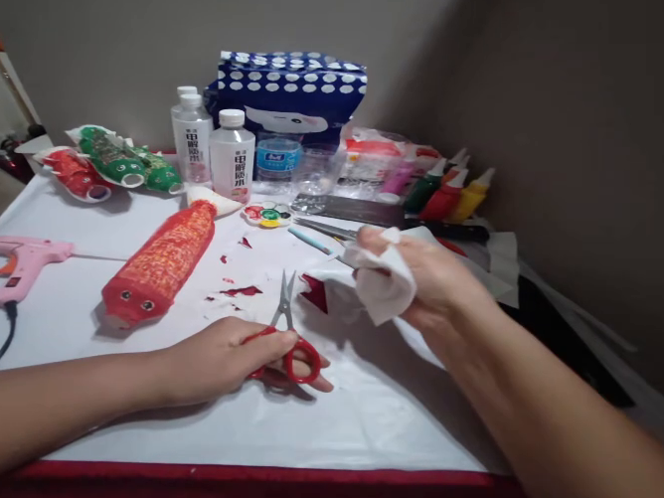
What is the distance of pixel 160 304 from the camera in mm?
263

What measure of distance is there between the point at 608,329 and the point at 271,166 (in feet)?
1.44

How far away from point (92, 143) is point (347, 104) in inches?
15.21

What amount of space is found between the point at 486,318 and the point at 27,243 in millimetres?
463

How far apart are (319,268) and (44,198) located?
1.547ft

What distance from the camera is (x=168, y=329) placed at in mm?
285

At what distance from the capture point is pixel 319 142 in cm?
50.0

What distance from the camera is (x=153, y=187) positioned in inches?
17.36

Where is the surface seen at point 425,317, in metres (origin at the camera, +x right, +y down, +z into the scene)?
(0.062, 0.063, 0.269)

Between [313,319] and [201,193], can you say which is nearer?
[313,319]

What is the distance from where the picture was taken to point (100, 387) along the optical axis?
0.605 ft

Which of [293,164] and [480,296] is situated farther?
[293,164]

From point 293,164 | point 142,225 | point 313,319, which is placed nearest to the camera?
point 313,319

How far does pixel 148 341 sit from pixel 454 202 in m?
0.46

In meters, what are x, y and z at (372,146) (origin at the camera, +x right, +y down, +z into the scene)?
(0.068, -0.236, 0.548)

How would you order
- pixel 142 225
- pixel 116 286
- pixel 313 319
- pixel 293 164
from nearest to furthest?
1. pixel 116 286
2. pixel 313 319
3. pixel 142 225
4. pixel 293 164

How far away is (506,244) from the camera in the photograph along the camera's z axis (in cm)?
49.7

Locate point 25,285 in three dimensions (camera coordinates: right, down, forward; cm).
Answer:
(-32.1, 5.8, 26.8)

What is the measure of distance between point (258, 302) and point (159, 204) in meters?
0.28

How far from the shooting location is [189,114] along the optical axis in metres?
0.41

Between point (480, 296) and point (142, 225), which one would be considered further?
point (142, 225)

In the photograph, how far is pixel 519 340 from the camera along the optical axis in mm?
261

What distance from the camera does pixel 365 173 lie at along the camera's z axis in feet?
1.83
